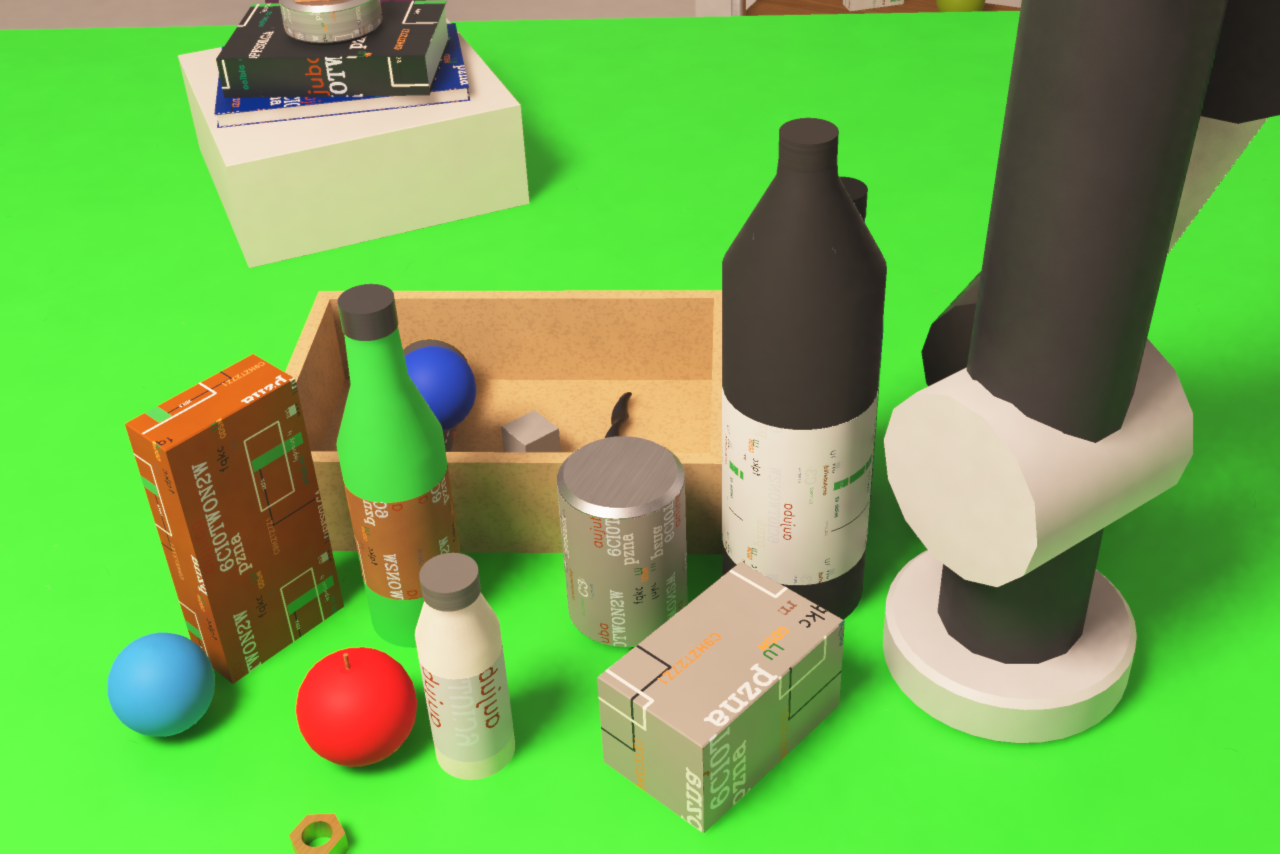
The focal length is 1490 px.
The range from the camera to the cube at 531,434 is 102cm.
The estimated depth of the bottle at 801,377 from the camera is 79cm.
Along the camera's viewing axis, the surface at 1247,579 is 93cm out.
The book at 340,67 sits deeper in the scene than the box at 720,694, by 49cm.
The distance between the lens and the surface at 561,12 is 368cm.
The estimated depth of the surface at 469,42 from the camera is 164cm.
Depth comparison of the surface at 749,710 and the surface at 439,162: the farther is the surface at 439,162.
The distance of the bottle at 801,377 from the cube at 531,434 is about 28cm.
